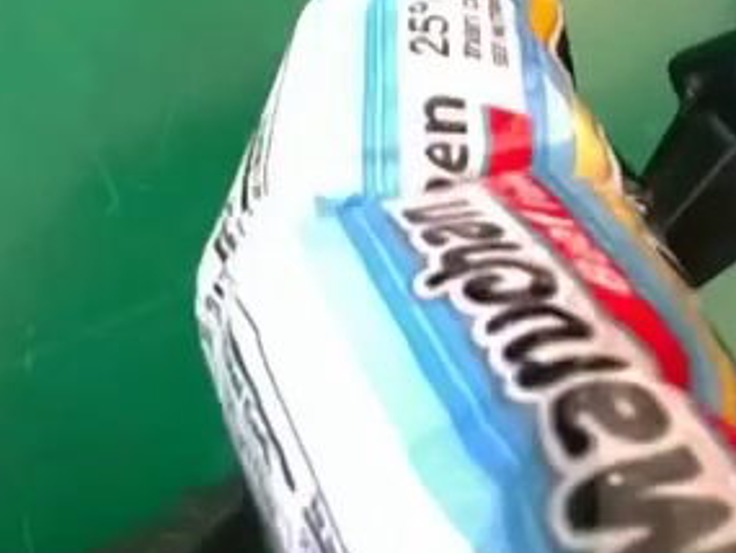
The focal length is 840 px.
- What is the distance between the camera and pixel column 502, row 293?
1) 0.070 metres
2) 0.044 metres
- 1)
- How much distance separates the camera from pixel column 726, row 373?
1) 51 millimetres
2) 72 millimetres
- 2)
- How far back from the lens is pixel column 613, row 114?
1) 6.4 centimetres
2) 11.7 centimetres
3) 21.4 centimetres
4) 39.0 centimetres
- 3)
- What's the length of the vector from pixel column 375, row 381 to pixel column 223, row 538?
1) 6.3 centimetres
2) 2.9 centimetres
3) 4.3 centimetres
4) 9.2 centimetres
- 2)
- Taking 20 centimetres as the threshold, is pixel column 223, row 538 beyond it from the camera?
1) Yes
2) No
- 2)
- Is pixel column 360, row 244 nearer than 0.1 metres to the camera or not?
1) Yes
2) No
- 1)
